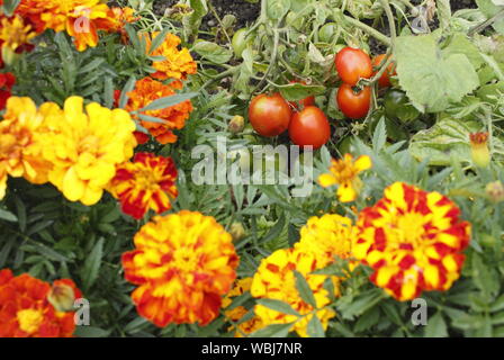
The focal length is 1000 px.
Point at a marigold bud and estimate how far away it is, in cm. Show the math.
Location: (479, 150)
Edge pixels: (477, 133), (483, 167)
Span in pixels = √((483 - 477)² + (167 - 133)²) = 35 px
Real span ≈ 2.1 cm
Distance = focal length × real span / span in pixels = 1000 × 2.1 / 35 = 60.0 cm
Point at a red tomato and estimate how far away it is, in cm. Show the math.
Location: (269, 114)
Edge pixels: (258, 96), (280, 133)
Span in pixels = √((280 - 258)² + (133 - 96)²) = 43 px
Real span ≈ 3.6 cm
Distance = focal length × real span / span in pixels = 1000 × 3.6 / 43 = 83.7 cm
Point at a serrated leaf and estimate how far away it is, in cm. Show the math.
Location: (432, 73)
Edge pixels: (396, 42), (464, 95)
Span in pixels = √((464 - 396)² + (95 - 42)²) = 86 px
Real span ≈ 6.9 cm
Distance = focal length × real span / span in pixels = 1000 × 6.9 / 86 = 80.2 cm
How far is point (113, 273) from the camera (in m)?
0.631
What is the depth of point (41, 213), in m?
0.634
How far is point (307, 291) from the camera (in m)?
0.610
